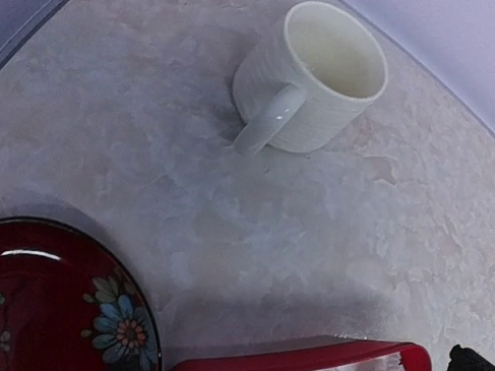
Relative to the cream ribbed mug, is the camera's pointing error a leftward one?
=> Yes.
Because of the cream ribbed mug, which side of the frame is the safe lane, left or right?
=> Left.
